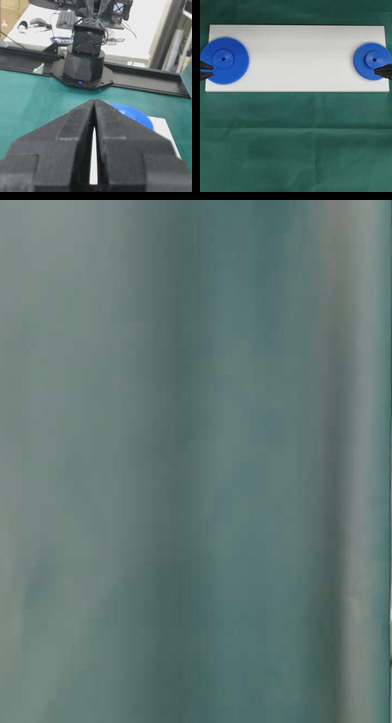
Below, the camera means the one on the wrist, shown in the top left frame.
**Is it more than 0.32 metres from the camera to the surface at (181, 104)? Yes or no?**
Yes.

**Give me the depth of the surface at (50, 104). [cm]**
66.1

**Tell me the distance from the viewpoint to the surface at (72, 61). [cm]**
72.9

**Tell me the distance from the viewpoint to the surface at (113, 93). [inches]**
29.9

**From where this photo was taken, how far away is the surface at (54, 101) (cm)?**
67.8

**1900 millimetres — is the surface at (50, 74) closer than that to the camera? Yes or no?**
Yes.

